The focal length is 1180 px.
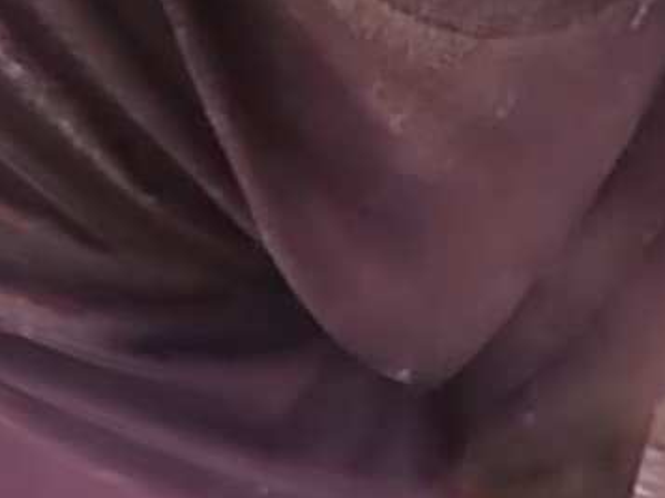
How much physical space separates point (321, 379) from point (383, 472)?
0.118 ft

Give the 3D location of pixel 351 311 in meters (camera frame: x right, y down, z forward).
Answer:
(0.004, 0.014, 0.263)

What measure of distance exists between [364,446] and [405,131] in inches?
3.85

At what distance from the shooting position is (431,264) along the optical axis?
0.258 m

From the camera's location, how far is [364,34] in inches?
8.26

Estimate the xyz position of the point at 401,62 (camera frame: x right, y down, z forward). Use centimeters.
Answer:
(1.2, -3.3, 21.3)

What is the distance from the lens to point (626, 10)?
0.210m

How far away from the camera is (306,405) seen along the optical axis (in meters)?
0.277

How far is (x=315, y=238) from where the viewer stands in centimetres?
24.2

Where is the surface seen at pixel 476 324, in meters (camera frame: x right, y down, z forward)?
(0.033, 0.018, 0.278)

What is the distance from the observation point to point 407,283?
25.9 cm

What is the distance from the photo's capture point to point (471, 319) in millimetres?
275

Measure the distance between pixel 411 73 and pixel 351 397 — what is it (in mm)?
102

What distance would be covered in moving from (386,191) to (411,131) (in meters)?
0.025

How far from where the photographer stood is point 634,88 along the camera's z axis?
234 millimetres

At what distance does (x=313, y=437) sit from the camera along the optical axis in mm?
281
